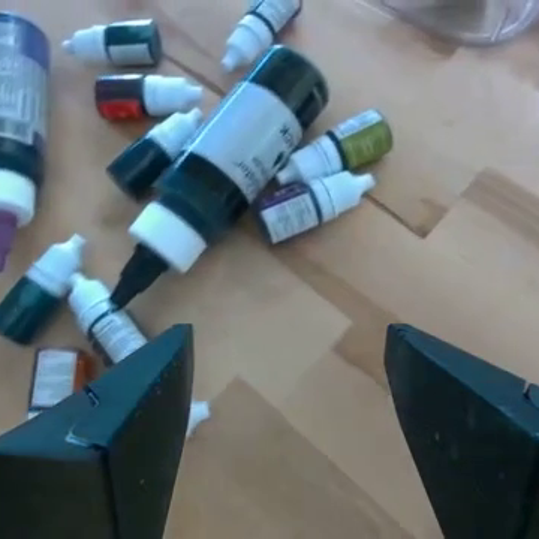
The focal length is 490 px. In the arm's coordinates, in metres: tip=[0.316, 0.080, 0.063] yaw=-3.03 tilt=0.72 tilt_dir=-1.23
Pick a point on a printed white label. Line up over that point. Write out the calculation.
Printed white label: at (291, 217)
Spot straight below the gripper: (322, 388)
Gap right in the image ≈ -0.008 m
Gap up in the image ≈ 0.061 m
Image right, in the arm's axes = (cos(yaw), sin(yaw)) = (cos(-3.03), sin(-3.03)) = (-0.994, -0.111)
Image up, in the arm's axes = (-sin(yaw), cos(yaw)) = (0.111, -0.994)
Move = gap right · image right + gap up · image up = -0.008 · (-0.994, -0.111) + 0.061 · (0.111, -0.994) = (0.015, -0.060) m
Target = tip + move = (0.316, 0.080) + (0.015, -0.060) = (0.331, 0.020) m
Distance to move = √(0.015² + (-0.060)²) = 0.062 m
Lined up to begin with (within 0.02 m)? 0.062 ≥ 0.02, so no
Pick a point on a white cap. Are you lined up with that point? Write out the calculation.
White cap: at (160, 231)
Spot straight below the gripper: (322, 388)
Gap right in the image ≈ -0.053 m
Gap up in the image ≈ 0.053 m
Image right, in the arm's axes = (cos(yaw), sin(yaw)) = (cos(-3.03), sin(-3.03)) = (-0.994, -0.111)
Image up, in the arm's axes = (-sin(yaw), cos(yaw)) = (0.111, -0.994)
Move = gap right · image right + gap up · image up = -0.053 · (-0.994, -0.111) + 0.053 · (0.111, -0.994) = (0.059, -0.047) m
Target = tip + move = (0.316, 0.080) + (0.059, -0.047) = (0.375, 0.033) m
Distance to move = √(0.059² + (-0.047)²) = 0.075 m
Lined up (within 0.02 m)? 0.075 ≥ 0.02, so no
